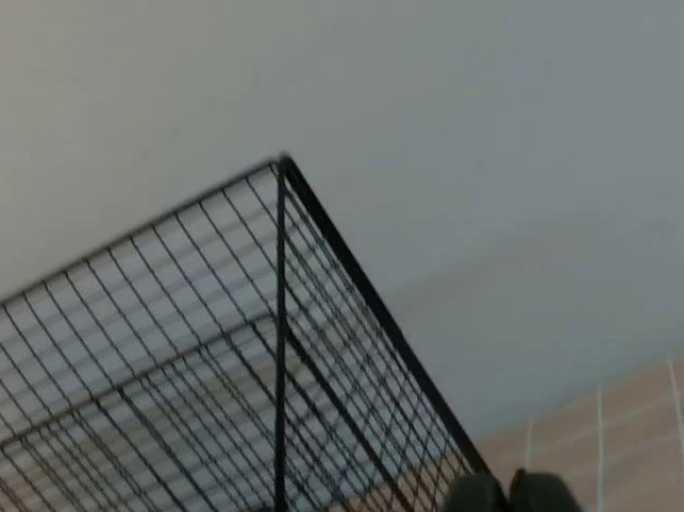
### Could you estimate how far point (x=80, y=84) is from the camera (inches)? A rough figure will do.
Maybe 23 in.

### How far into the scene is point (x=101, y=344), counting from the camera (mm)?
It's roughly 641 mm from the lens.

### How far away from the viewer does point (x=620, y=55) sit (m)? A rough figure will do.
Somewhere near 0.52 m.

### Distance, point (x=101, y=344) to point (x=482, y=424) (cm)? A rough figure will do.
roughly 25 cm

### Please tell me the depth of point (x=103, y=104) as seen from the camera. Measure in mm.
It's about 586 mm away.

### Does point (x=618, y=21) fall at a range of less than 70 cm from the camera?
Yes

